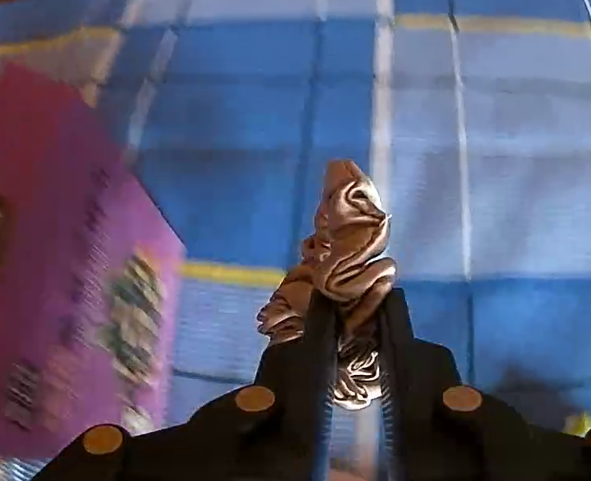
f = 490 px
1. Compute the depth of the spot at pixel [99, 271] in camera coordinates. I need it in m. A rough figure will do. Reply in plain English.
From the viewpoint of this photo, the spot at pixel [99, 271] is 0.15 meters away.
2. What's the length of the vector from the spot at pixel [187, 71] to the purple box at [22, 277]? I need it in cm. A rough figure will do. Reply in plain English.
Measured point to point, the spot at pixel [187, 71] and the purple box at [22, 277] are 19 centimeters apart.
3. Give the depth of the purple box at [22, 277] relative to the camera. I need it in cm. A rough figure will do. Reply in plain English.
The distance between the lens and the purple box at [22, 277] is 12 centimeters.
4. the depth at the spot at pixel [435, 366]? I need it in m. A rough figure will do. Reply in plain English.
The spot at pixel [435, 366] lies at roughly 0.09 meters from the camera.
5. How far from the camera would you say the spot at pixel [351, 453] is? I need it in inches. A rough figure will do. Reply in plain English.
The spot at pixel [351, 453] is at a depth of 7 inches.
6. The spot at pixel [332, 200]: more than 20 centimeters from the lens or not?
No.
